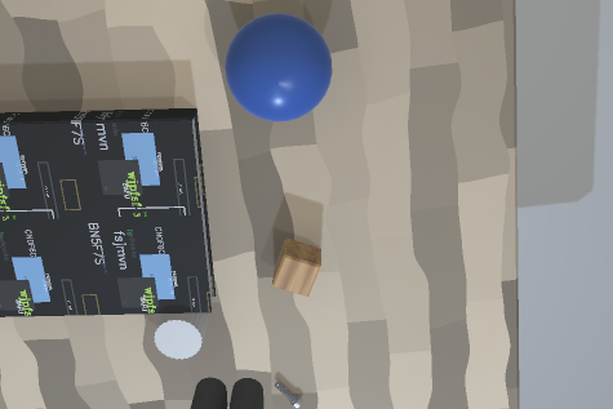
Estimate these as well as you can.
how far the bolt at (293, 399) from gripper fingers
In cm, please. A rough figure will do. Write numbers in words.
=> thirty-seven centimetres
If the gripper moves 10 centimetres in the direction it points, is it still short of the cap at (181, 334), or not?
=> yes
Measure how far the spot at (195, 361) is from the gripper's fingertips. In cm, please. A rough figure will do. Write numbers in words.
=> thirty-seven centimetres
